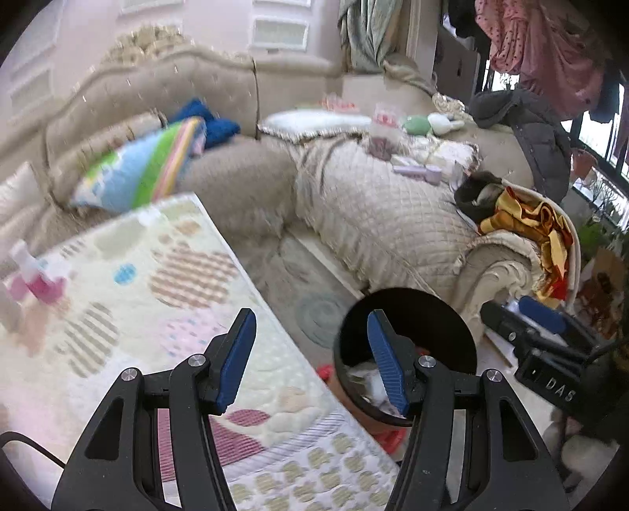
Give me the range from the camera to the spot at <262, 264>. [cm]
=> 105.1cm
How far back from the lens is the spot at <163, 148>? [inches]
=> 30.8in
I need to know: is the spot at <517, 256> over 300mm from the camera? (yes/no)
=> yes
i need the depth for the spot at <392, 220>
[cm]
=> 74.0cm
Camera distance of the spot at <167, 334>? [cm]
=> 23.7cm
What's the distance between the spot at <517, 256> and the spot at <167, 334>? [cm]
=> 69.5cm
